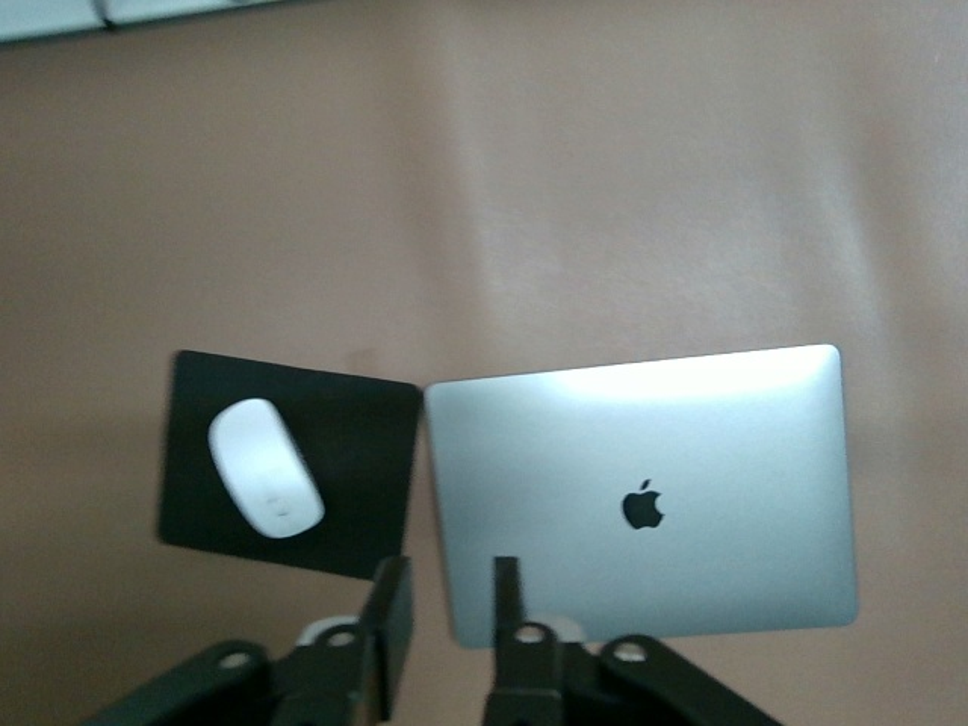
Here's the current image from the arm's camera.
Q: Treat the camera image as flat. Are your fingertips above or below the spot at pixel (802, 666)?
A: In the camera image, the fingertips are above the spot at pixel (802, 666).
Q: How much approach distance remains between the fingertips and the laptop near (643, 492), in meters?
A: Still 0.267 meters.
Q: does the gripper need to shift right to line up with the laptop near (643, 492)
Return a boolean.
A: true
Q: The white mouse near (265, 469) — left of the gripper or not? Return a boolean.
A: true
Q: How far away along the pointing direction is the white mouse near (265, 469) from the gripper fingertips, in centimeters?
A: It's 27.5 centimeters.
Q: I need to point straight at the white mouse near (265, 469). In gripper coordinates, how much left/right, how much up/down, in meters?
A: Go 0.159 meters left and 0.038 meters down.
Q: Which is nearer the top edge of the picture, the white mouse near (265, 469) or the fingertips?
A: The white mouse near (265, 469) is closer to the top edge than the fingertips.
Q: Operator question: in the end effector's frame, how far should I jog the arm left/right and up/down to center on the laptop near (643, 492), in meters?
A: It's 0.125 meters right and 0.053 meters down in the gripper's frame.
